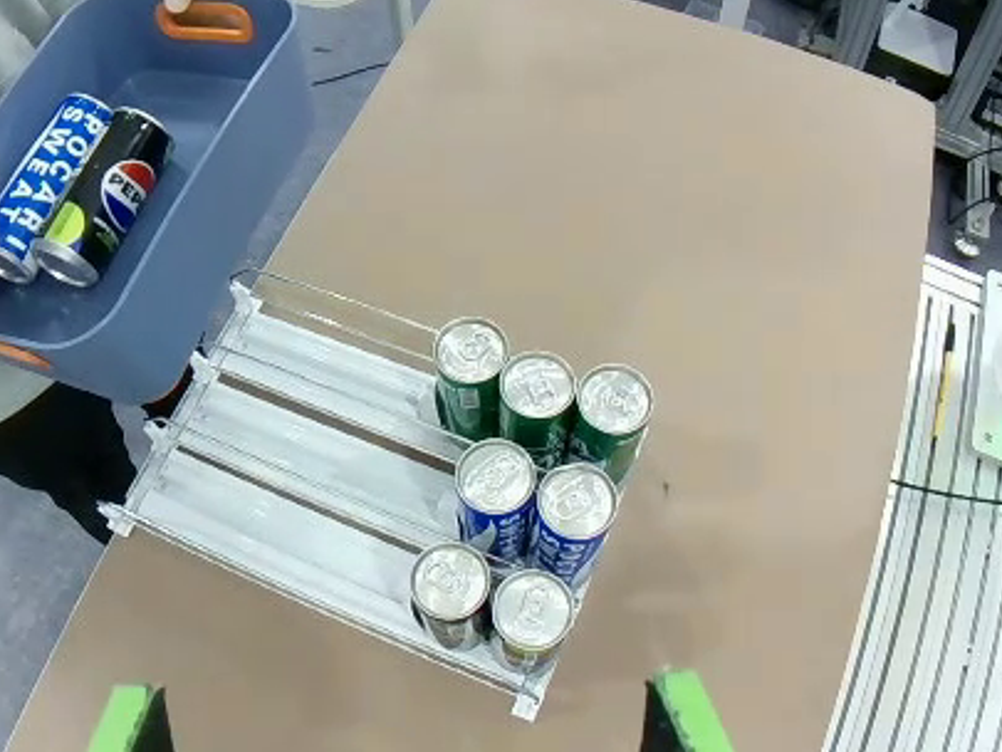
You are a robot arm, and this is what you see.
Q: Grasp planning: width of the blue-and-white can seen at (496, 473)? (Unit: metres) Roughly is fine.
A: Roughly 0.05 m.
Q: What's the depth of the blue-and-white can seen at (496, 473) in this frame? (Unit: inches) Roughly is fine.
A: Roughly 22 in.
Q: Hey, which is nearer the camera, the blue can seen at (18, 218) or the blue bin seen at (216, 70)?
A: The blue can.
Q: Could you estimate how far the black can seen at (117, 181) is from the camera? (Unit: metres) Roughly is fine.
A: Roughly 0.56 m.
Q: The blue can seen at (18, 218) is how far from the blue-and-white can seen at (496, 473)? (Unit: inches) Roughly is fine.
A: Roughly 14 in.
